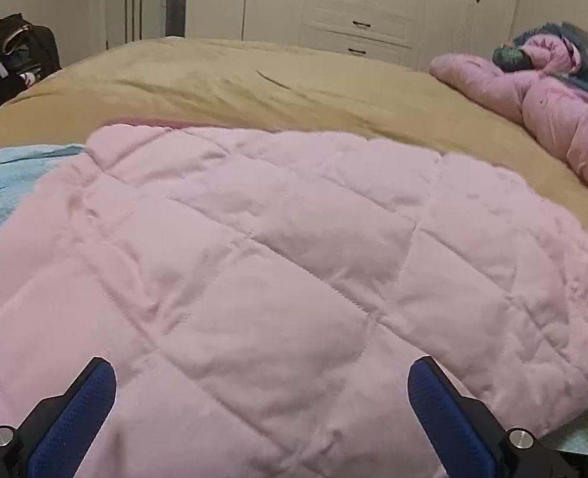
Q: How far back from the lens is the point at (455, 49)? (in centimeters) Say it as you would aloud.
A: Two hundred twenty-three centimetres.
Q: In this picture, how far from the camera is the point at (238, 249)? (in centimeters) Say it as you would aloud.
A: Eighteen centimetres.
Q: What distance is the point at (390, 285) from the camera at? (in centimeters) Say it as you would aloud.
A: Eighteen centimetres.
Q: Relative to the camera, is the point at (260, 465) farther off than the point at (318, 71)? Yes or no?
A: No.
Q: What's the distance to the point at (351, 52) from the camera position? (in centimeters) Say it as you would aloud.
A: Two hundred twenty-eight centimetres.
